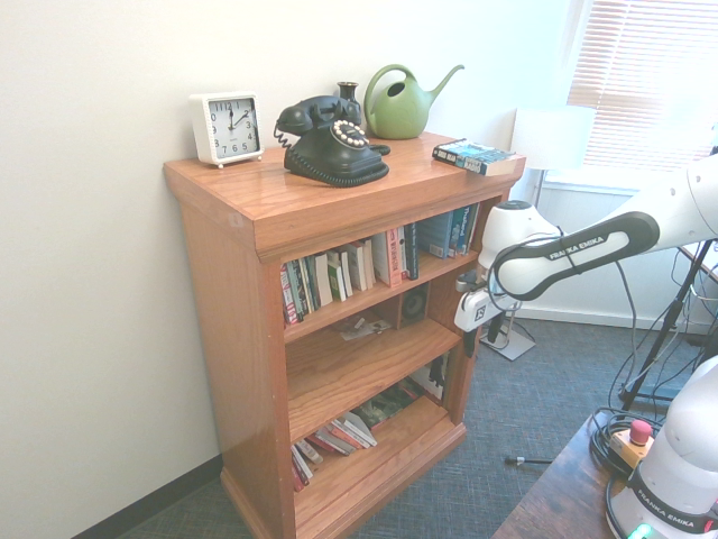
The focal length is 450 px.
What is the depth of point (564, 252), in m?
0.703
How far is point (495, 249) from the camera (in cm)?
86.5
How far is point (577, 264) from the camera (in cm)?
69.8
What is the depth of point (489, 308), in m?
0.933
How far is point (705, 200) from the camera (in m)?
0.600
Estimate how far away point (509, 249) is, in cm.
77.0
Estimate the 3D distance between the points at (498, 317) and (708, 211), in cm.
47.4
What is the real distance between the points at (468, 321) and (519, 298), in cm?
14.7
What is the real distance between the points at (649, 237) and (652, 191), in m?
0.072
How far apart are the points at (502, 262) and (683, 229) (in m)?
0.258
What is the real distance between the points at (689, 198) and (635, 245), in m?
0.089
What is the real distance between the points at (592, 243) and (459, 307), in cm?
29.9
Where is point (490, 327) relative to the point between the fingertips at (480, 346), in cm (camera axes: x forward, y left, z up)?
1.2, -2.7, 4.2
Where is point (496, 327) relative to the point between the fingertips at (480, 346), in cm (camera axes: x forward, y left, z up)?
0.0, -3.6, 4.4
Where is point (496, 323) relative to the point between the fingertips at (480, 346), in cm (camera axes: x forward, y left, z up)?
-0.3, -3.5, 5.2
